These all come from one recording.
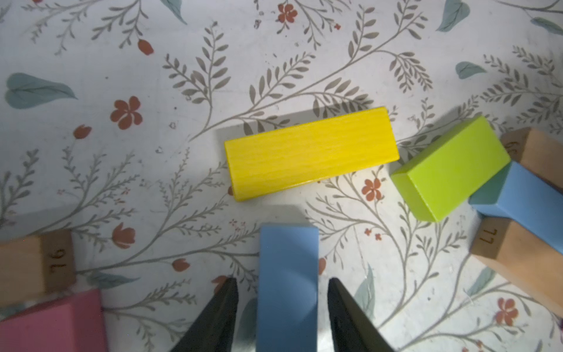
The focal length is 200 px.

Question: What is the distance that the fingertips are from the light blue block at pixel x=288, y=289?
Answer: 0.4 cm

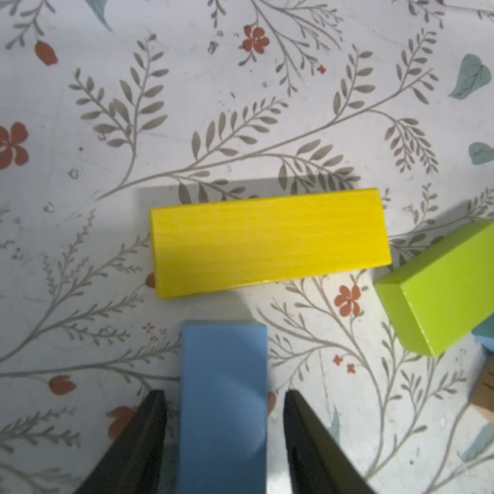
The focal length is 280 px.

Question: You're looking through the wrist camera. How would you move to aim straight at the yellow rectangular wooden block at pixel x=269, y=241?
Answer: 1.7 cm to the right and 4.4 cm up

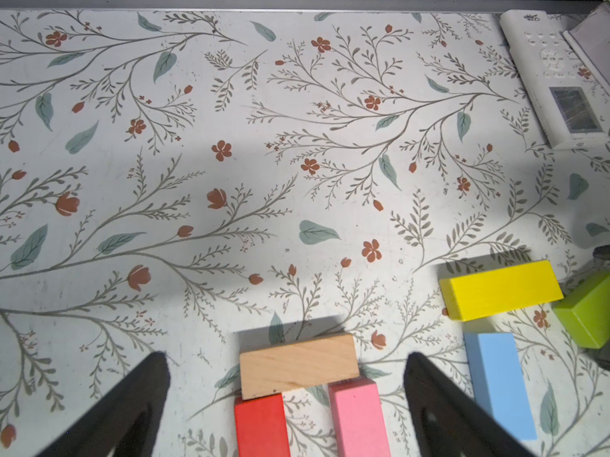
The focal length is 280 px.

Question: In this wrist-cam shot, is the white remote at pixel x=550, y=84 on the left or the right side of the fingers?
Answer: right

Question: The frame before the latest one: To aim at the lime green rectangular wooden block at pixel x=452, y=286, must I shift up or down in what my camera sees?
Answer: up

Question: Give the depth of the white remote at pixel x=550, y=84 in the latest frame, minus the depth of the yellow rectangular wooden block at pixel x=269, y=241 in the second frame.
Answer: 17.7 cm

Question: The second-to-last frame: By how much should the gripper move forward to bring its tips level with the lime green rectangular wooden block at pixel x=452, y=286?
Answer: 3.0 cm

